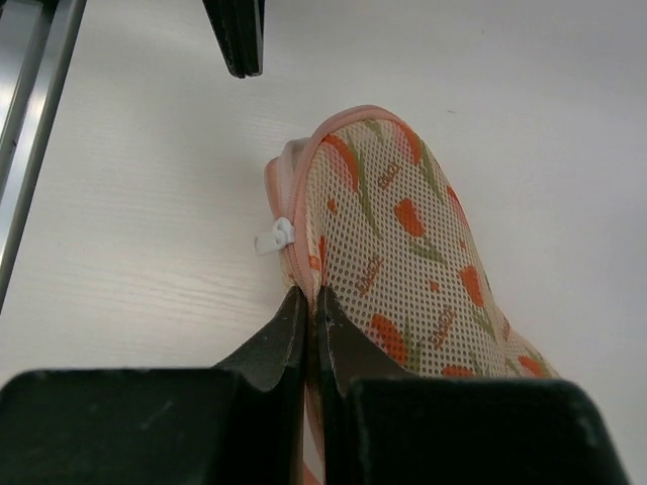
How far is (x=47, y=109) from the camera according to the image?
252 millimetres

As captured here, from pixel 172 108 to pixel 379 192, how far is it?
0.553ft

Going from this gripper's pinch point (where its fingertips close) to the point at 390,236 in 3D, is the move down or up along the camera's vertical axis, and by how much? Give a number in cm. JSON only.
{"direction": "up", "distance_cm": 2.4}

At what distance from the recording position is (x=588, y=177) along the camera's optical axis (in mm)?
317

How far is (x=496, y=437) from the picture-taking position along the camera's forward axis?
3.1 centimetres

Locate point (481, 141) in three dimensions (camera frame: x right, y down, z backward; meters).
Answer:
(0.123, -0.081, -0.306)

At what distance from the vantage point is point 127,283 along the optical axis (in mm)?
238

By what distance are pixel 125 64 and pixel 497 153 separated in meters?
0.28

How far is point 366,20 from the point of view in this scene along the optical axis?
0.31 m

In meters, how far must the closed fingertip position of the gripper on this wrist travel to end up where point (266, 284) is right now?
0.11

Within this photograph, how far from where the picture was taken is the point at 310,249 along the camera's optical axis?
140 mm

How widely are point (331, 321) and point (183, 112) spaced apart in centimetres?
21.7

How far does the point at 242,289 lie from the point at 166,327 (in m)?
0.05

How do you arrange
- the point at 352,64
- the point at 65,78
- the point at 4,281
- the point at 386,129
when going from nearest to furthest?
1. the point at 386,129
2. the point at 4,281
3. the point at 65,78
4. the point at 352,64

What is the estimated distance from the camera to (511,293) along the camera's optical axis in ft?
0.93

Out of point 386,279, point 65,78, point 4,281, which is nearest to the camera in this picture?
point 386,279

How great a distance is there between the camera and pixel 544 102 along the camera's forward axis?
326mm

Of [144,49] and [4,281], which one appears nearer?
[4,281]

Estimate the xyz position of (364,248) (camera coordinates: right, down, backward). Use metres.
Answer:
(0.017, 0.001, -0.165)

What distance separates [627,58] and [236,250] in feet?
1.26

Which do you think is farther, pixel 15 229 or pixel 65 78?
pixel 65 78

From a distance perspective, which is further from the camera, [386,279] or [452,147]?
[452,147]

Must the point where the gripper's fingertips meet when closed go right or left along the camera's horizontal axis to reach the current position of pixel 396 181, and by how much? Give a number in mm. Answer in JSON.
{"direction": "right", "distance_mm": 39}

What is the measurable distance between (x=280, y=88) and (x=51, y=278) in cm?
19.3

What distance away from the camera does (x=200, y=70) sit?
277mm

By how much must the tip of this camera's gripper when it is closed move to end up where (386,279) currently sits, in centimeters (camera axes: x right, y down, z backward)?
(3.0, -0.6, -1.8)

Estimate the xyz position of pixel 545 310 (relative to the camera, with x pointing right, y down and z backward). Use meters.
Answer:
(0.160, 0.047, -0.284)
